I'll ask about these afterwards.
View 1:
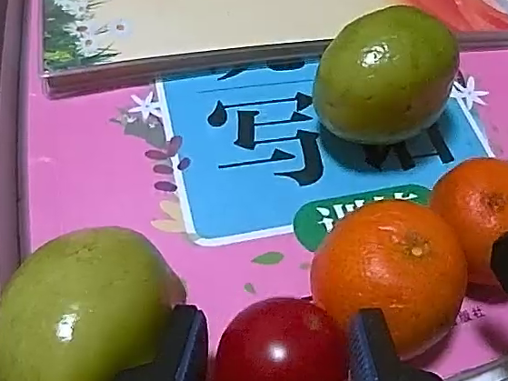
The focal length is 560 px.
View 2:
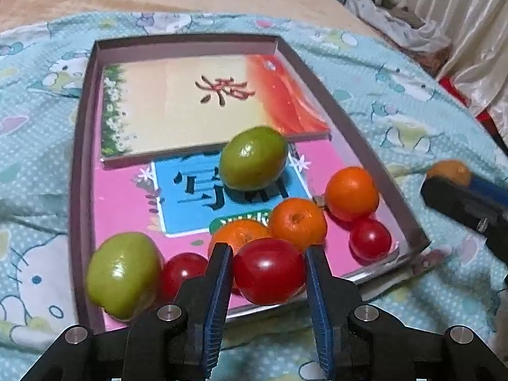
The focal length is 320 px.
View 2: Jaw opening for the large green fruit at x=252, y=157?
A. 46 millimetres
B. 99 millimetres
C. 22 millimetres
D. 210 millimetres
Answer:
A. 46 millimetres
